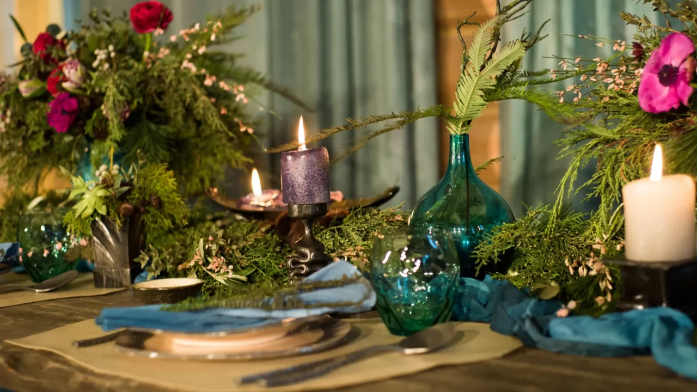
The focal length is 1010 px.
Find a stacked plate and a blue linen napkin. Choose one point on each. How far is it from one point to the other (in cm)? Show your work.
Stacked plate: pixel (239, 340), depth ≈ 103.5 cm
Blue linen napkin: pixel (246, 314), depth ≈ 106.2 cm
Difference in the image plane ≈ 2.4 cm
Depth difference = 106.2 - 103.5 = 2.7 cm
Distance = √(difference in the image plane² + depth difference²) = √(2.4² + 2.7²) = 3.6 cm
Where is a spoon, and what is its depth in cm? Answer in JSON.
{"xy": [330, 365], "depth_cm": 98.3}
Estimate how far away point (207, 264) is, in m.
1.383
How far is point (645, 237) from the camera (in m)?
1.050
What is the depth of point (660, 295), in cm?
104.6
